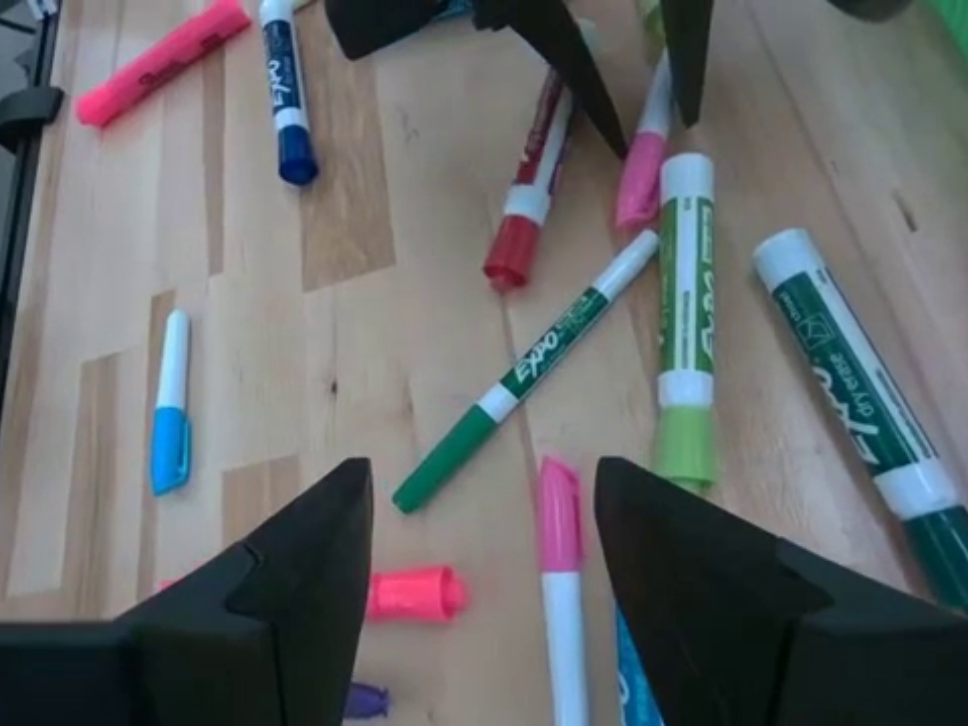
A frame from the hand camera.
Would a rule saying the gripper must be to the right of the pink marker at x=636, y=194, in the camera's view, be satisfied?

no

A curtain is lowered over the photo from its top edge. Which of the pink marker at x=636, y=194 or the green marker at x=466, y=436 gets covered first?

the pink marker

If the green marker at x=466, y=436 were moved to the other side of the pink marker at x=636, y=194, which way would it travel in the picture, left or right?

right

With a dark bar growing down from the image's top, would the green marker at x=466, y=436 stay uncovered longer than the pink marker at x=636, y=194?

yes

